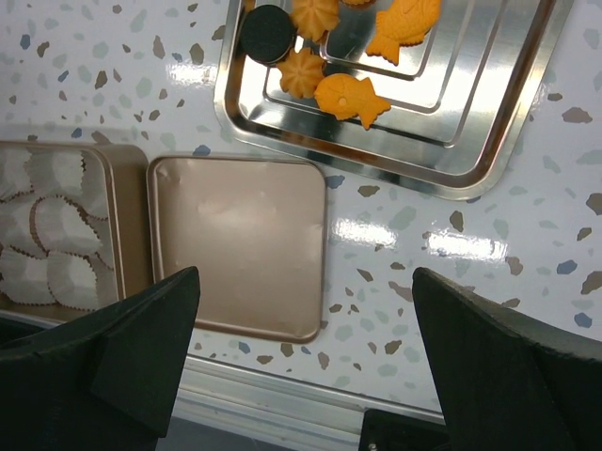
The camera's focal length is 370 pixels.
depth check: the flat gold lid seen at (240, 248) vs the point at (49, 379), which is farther flat gold lid seen at (240, 248)
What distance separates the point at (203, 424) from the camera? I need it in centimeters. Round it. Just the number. 44
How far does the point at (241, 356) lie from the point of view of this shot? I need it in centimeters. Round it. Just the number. 41
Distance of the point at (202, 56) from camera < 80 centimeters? yes
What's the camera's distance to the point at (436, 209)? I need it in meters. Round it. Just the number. 0.33
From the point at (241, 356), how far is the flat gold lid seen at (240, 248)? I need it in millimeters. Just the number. 127
